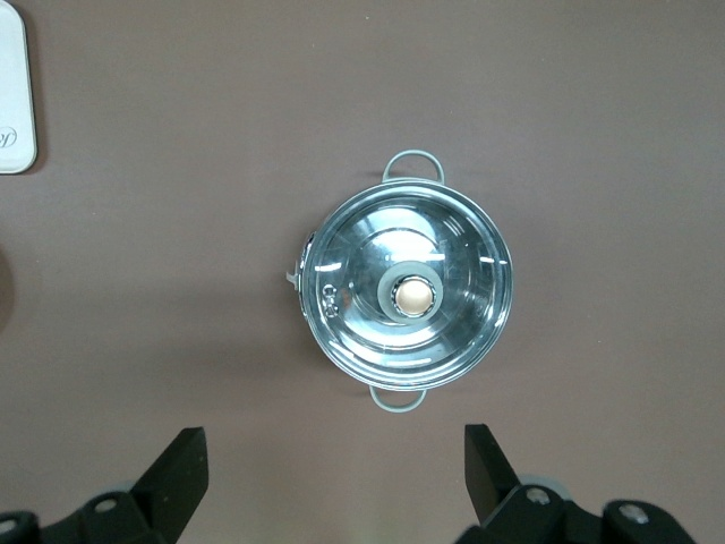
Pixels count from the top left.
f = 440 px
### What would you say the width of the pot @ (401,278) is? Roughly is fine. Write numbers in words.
Twenty-four centimetres

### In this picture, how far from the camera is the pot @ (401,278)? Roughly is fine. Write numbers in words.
Forty-five centimetres

